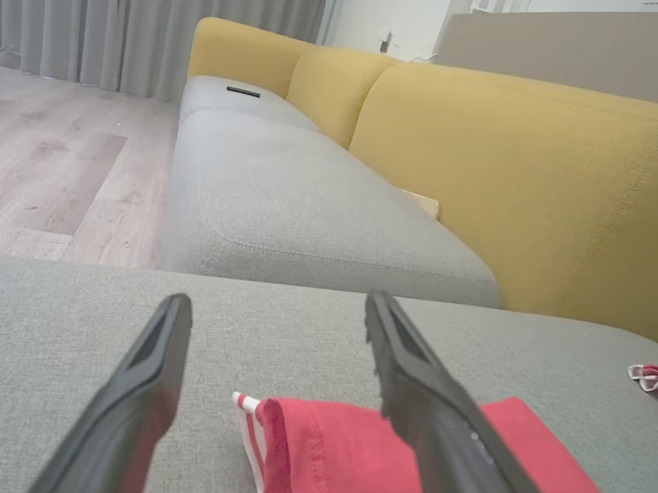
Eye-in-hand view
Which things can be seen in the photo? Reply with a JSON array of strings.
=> ["sofa", "red cloth", "gripper fingers", "curtain", "wood-look floor", "thin dark object", "white wall"]
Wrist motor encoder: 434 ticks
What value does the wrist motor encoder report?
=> 434 ticks
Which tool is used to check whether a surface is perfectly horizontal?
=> A spirit level
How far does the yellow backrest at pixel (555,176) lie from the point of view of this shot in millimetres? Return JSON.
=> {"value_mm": 831}
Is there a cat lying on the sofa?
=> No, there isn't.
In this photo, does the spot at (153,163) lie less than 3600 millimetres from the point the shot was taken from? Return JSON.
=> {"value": true}
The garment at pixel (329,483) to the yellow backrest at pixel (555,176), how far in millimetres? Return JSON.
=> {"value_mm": 786}
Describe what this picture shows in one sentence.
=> Two gripper fingers reach toward a red cloth on a grey sofa with yellow backrests, with a wood-look floor and grey curtains in the background.
